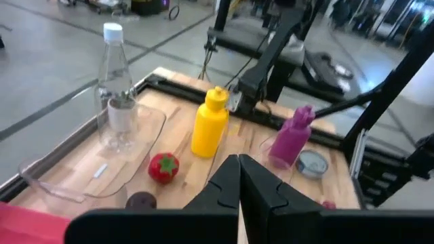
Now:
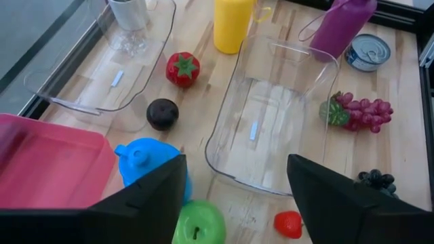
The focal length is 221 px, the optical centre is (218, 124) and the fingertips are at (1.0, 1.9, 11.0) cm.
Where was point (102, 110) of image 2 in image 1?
[89, 196]
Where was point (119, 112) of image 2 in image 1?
[101, 201]
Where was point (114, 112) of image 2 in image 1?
[98, 201]
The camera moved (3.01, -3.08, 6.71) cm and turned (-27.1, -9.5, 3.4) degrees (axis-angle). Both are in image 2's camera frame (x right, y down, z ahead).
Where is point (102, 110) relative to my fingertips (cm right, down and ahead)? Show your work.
Match in image 1: (89, 196)
Lens distortion: small
Corrected for the turn = (89, 196) rotated by (27.1, 9.5, -3.4) degrees = (140, 93)
Parallax in x = 140 - 102 = 38 px
Pixels from centre = 140 - 218 = -78 px
Depth = (focal length × move right - pixels from centre × move ahead) / parallax = (221 × 3.01 - (-78) × 6.71) / 38 = (665.21 - (-523.38)) / 38 = 1188.59 / 38 = 31.3 cm
Right of the camera ≈ -16.6 cm
Down from the camera ≈ -2.0 cm
Offset = (right, down, depth) - fingertips = (-16.6, -2.0, 31.3) - (1.0, 1.9, 11.0) = (-17.6, -3.9, 20.3) cm
Would the fingertips close on that exact spot? no
